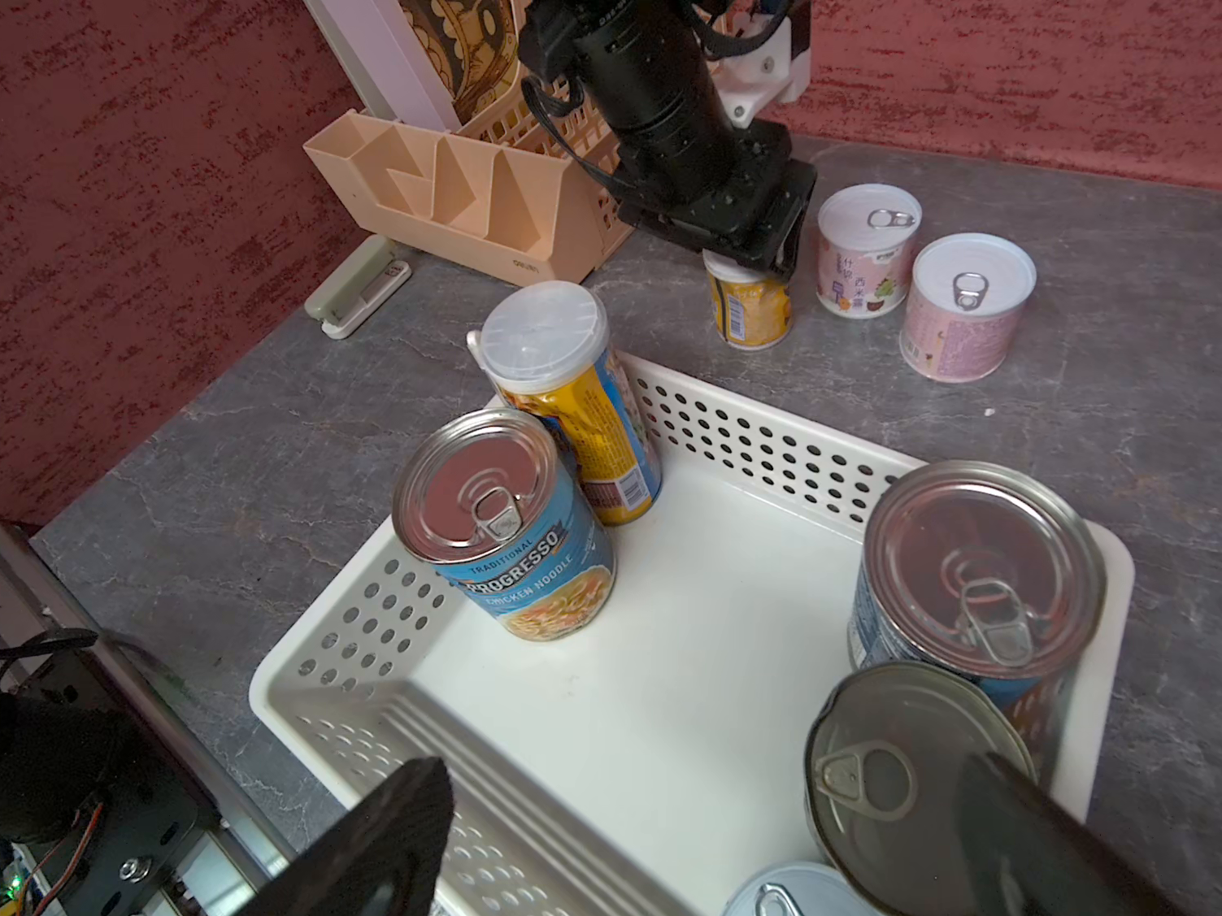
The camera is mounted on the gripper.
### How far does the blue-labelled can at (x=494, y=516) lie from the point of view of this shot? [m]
0.265 m

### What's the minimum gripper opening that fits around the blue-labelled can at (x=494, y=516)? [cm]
7.5 cm

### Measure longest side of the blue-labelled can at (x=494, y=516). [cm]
13.2 cm

